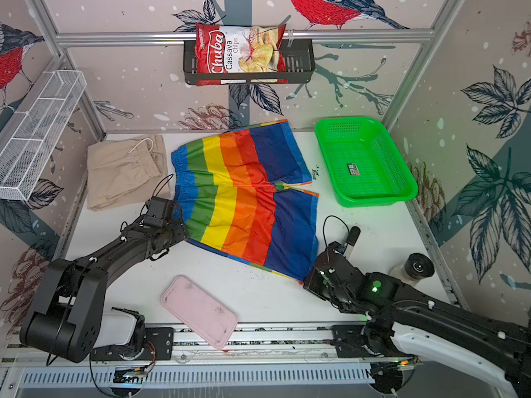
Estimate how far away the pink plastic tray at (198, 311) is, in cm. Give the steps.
Edge pixels: (166, 287), (231, 335)
Real size: about 21.1 cm
Size in the image = sqrt((231 - 166)^2 + (335 - 287)^2) = 81 px
Focal length: about 300 px
Depth = focal length * real size / size in the image = 300 * 21.1 / 81 = 78.1 cm
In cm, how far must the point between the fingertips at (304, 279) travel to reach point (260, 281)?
12.4
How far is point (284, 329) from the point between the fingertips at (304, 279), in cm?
14.0
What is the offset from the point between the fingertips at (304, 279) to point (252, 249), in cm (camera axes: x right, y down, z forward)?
-14.2, -6.6, 5.9
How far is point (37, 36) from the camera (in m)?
0.906
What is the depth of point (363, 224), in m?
0.969
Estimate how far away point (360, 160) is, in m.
1.140
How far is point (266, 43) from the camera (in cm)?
89.0
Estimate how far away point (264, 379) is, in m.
0.699
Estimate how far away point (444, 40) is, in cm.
94.5
